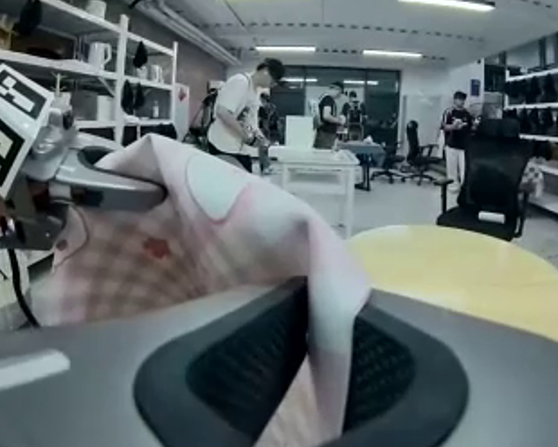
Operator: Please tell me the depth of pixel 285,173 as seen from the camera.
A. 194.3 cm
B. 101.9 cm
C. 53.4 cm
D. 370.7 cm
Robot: A.
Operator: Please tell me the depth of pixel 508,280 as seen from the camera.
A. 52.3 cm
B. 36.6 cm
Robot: A.
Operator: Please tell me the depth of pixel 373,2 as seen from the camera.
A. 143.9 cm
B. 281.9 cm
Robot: B.
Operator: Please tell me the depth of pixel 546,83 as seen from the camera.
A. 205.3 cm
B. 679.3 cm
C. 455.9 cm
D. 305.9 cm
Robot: A.
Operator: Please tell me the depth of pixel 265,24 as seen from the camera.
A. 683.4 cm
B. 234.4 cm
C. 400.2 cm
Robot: C.
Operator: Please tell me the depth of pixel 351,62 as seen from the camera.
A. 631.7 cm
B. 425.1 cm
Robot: B.
